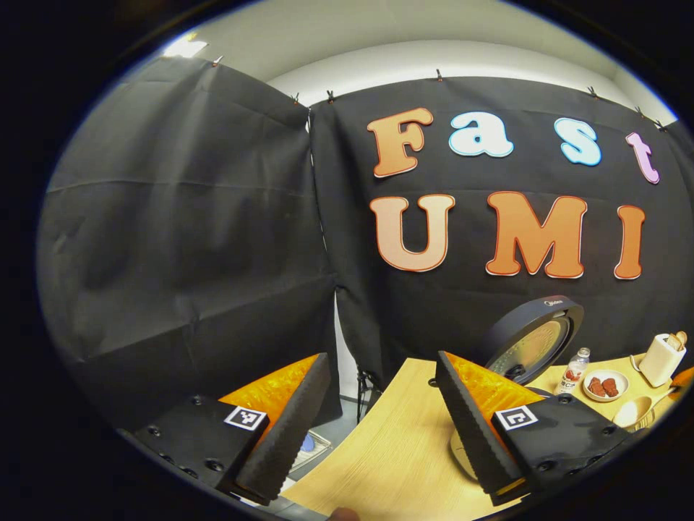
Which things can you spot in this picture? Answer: I can see a gripper with two jaws, black curtains with large colourful letters, a table, a round appliance with its lid raised, a small bottle, a bowl of food and a spoon.
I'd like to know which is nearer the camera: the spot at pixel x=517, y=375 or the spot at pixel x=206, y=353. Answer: the spot at pixel x=517, y=375
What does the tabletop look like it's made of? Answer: It looks like light-coloured wood or a wood-effect surface.
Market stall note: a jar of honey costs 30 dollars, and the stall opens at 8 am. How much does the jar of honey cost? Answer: 30 dollars
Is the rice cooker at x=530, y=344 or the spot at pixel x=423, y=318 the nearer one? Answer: the rice cooker at x=530, y=344
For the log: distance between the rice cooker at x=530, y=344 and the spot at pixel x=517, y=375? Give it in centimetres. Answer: 7.8 cm
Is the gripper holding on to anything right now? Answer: No, its two jaws are open with nothing between them.
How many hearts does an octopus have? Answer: Three hearts
